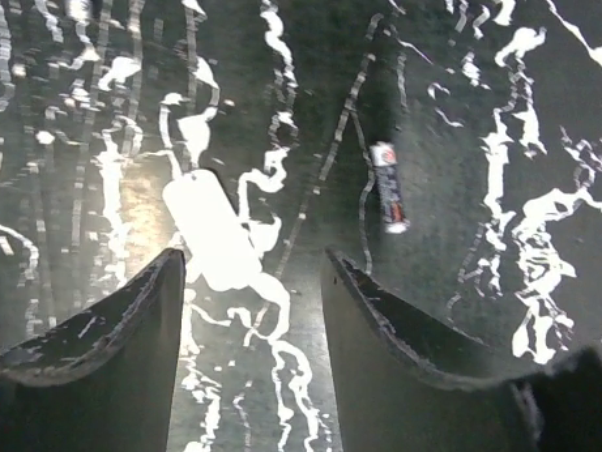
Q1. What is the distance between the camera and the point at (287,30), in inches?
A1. 9.4in

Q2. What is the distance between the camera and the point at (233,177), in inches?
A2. 10.0in

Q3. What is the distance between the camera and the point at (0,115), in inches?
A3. 9.9in

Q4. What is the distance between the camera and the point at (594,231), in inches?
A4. 9.9in

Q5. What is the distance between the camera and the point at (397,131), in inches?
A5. 9.7in

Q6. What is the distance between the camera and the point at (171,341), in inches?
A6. 5.0in

